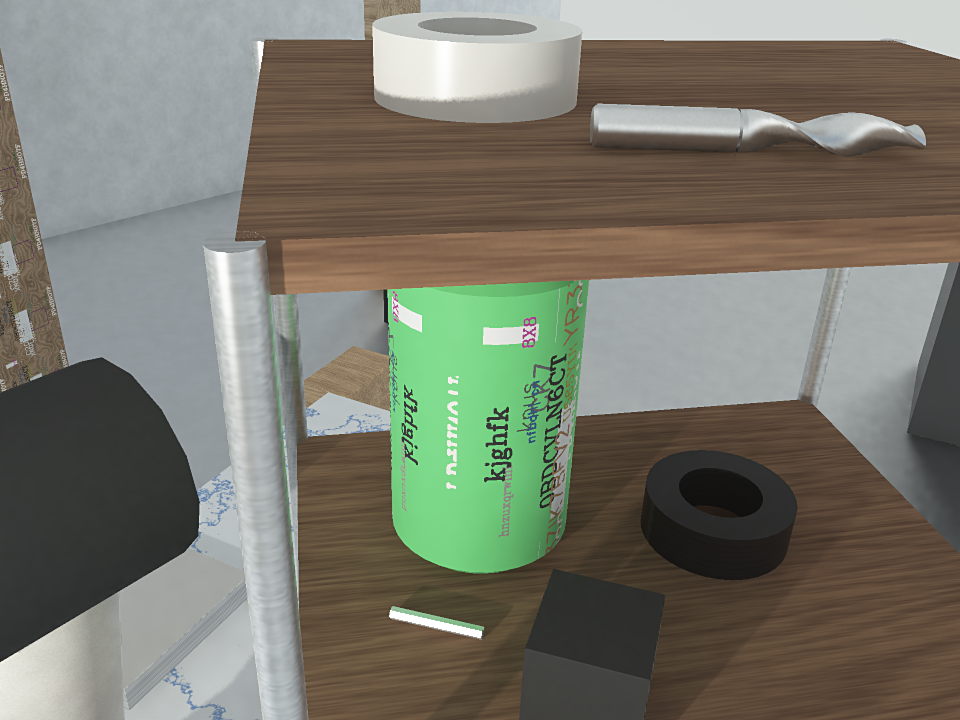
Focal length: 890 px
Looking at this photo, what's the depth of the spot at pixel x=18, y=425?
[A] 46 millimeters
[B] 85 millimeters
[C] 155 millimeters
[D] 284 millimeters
[D] 284 millimeters
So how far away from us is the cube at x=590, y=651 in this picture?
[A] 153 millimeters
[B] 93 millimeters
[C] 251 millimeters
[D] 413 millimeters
[C] 251 millimeters
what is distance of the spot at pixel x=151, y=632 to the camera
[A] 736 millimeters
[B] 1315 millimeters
[A] 736 millimeters
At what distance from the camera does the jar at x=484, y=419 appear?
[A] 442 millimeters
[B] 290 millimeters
[B] 290 millimeters
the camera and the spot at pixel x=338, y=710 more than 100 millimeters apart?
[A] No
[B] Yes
[B] Yes
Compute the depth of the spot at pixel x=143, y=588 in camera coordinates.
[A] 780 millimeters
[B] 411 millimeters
[A] 780 millimeters
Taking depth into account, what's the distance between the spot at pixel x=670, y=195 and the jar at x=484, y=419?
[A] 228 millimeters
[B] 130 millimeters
[B] 130 millimeters
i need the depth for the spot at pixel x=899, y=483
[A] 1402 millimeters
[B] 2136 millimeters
[B] 2136 millimeters
